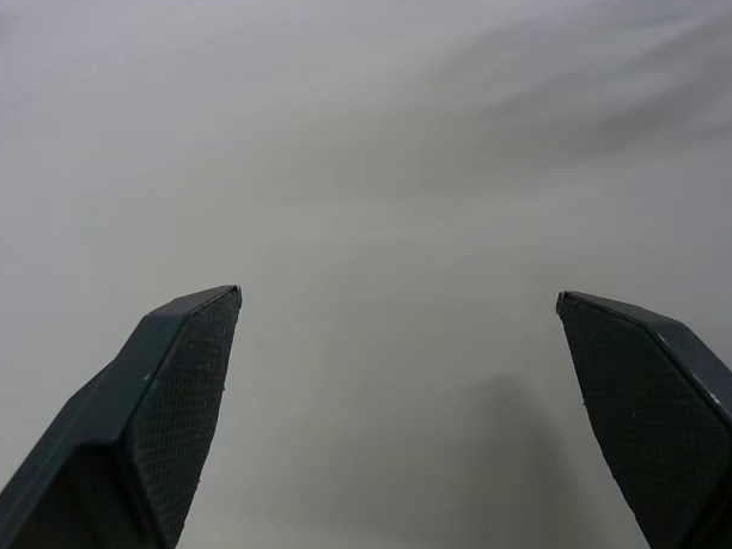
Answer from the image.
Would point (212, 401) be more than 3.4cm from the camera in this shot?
Yes
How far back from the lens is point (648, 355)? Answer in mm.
70mm
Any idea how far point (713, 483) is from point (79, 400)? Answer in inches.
3.2in
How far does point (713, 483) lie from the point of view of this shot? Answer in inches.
2.3in
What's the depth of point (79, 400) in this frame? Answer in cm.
6.0cm
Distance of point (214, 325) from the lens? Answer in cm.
8.5cm
